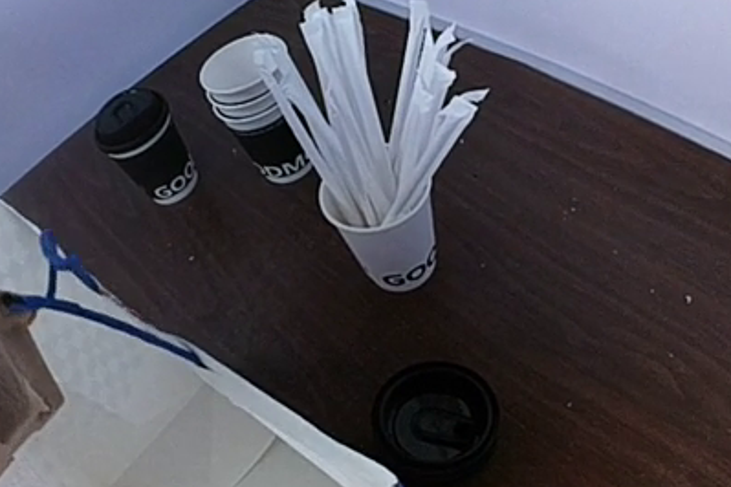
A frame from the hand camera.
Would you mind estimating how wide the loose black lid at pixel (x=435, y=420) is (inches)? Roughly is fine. 3
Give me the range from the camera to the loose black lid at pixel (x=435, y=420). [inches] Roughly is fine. 17
